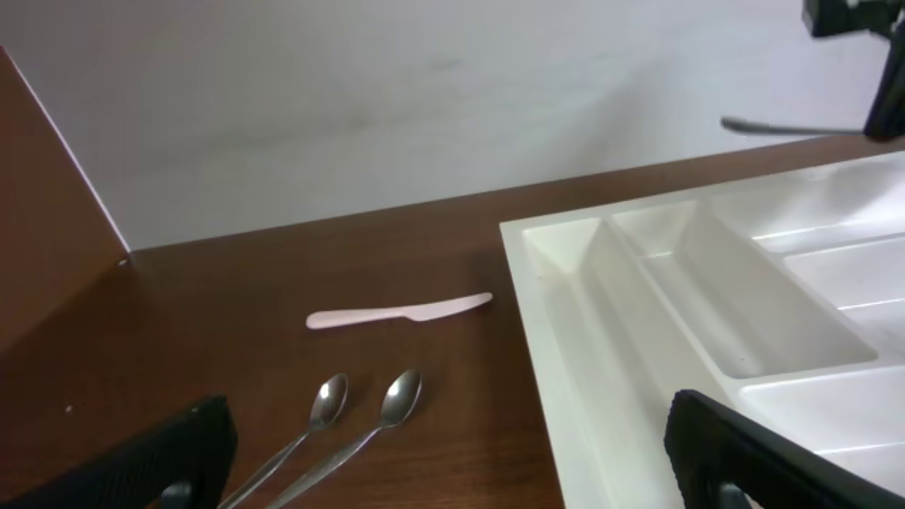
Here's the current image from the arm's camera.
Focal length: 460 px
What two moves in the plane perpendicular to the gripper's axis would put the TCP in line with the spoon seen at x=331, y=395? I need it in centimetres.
8.8 centimetres left / 16.5 centimetres down
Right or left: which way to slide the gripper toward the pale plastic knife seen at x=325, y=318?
left
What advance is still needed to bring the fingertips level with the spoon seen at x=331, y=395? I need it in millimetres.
183 millimetres
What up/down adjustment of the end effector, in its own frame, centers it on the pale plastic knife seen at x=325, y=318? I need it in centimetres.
17.2 centimetres down
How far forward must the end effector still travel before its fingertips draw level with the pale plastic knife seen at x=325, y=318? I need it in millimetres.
292 millimetres
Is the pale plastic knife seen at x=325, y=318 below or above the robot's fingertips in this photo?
above
